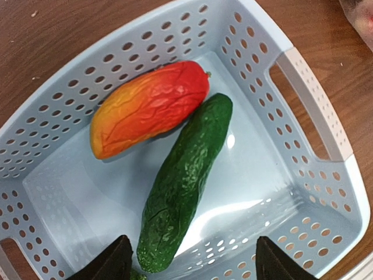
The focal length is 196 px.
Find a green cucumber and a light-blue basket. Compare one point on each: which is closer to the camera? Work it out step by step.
Green cucumber: pixel (187, 180), depth: about 13.9 cm
Light-blue basket: pixel (309, 98), depth: about 10.3 cm
Comparison: 10.3 < 13.9
Closer: light-blue basket
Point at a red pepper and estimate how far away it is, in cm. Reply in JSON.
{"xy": [151, 108], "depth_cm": 13.7}
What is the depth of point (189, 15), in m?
0.114
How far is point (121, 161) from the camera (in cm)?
17.8
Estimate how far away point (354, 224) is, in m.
0.104
